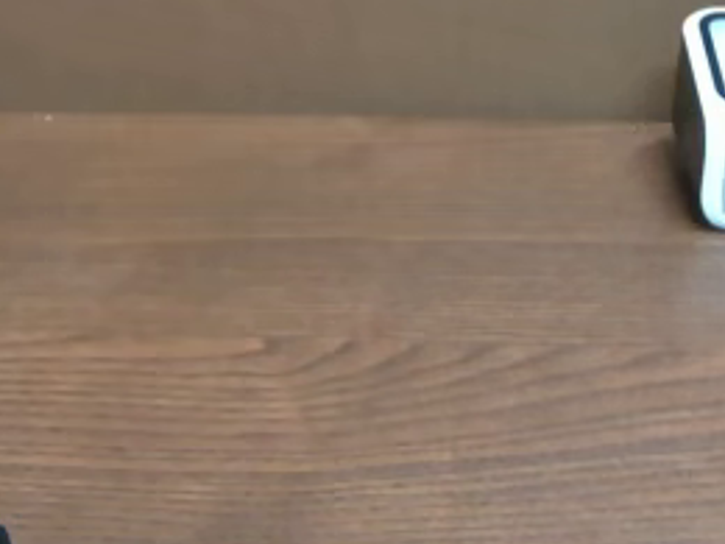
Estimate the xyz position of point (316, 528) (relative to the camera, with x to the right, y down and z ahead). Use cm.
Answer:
(-1.5, 8.9, 32.0)

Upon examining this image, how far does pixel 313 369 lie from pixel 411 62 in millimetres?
305

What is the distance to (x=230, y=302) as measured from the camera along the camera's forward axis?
43.9 cm

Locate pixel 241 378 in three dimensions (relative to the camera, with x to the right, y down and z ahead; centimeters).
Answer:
(-5.1, 4.5, 39.2)

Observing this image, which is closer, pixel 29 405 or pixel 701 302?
pixel 29 405

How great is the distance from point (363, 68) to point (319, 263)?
220 millimetres

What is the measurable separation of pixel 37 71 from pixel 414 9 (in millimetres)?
282

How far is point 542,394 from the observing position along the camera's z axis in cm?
37.5

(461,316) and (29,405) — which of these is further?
(461,316)

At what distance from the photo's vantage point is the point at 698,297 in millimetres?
430

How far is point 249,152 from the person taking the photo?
0.583 metres

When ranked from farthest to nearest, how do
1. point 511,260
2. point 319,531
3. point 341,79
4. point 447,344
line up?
point 341,79
point 511,260
point 447,344
point 319,531

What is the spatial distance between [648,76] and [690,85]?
11.7 cm

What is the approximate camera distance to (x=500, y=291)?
0.441m

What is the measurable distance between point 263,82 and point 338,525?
0.406 metres

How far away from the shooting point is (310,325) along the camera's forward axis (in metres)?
0.421

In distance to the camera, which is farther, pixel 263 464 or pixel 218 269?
pixel 218 269

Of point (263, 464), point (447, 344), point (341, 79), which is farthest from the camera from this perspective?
point (341, 79)

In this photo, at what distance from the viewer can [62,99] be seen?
68.4cm

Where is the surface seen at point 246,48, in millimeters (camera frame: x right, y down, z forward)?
(-81, -158, 641)

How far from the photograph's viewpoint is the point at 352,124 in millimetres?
614

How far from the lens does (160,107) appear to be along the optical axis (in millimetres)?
676

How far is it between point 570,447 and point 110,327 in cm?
21.4
